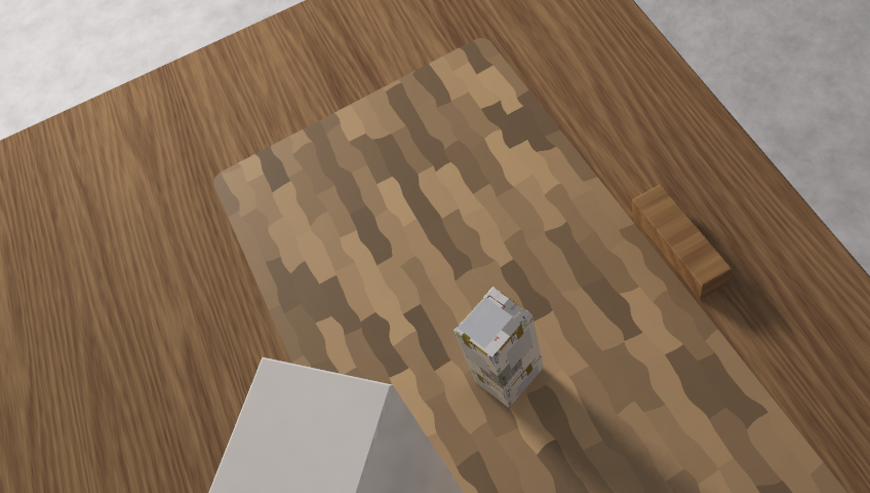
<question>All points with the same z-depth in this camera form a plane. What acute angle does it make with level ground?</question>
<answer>~32 deg</answer>
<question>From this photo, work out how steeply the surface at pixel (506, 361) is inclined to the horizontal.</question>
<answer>~90 deg</answer>
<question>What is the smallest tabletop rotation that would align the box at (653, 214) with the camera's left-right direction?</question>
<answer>~63 deg</answer>
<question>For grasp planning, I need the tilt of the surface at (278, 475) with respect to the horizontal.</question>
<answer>~0 deg</answer>
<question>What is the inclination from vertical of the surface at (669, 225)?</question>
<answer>~90 deg</answer>
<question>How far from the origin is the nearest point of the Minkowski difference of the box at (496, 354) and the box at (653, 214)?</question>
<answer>~11 cm</answer>
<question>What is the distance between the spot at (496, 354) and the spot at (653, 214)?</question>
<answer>~16 cm</answer>
